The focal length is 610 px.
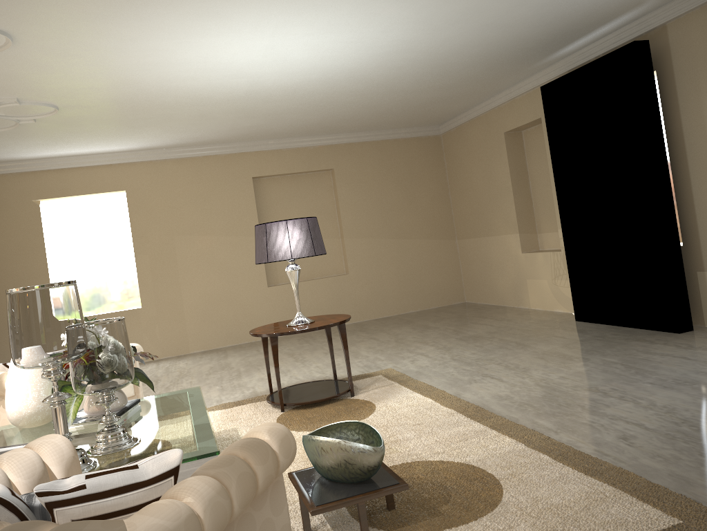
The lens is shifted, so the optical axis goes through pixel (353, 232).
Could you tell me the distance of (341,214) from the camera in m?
7.66

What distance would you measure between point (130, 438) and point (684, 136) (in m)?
4.15

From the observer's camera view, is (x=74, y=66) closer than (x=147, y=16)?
No

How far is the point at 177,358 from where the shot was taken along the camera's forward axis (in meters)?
6.78

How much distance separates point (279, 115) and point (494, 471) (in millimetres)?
4535

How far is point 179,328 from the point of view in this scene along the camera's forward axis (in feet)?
23.0

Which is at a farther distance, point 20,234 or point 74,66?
point 20,234

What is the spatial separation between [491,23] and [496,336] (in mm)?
2607

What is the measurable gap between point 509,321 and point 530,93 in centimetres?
229

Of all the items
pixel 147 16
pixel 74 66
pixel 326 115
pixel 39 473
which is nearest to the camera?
pixel 39 473

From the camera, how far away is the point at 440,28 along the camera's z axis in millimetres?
4242

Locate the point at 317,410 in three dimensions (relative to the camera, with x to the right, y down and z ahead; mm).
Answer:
(-215, 1072, 3696)

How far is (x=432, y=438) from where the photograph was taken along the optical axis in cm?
289

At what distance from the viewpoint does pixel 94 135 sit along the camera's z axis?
5.90 metres

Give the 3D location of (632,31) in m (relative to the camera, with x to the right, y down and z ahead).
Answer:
(2.16, -1.56, 4.73)

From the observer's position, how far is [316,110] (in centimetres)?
619

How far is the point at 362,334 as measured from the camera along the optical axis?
654cm

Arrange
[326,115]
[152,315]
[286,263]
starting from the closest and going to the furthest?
[326,115] < [152,315] < [286,263]

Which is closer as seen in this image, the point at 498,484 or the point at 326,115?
the point at 498,484

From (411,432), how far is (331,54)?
2745 millimetres

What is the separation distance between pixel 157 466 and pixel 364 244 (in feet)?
21.3

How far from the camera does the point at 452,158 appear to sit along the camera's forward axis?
7.92 metres

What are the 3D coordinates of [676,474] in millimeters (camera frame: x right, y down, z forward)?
(1151, 861, 2180)
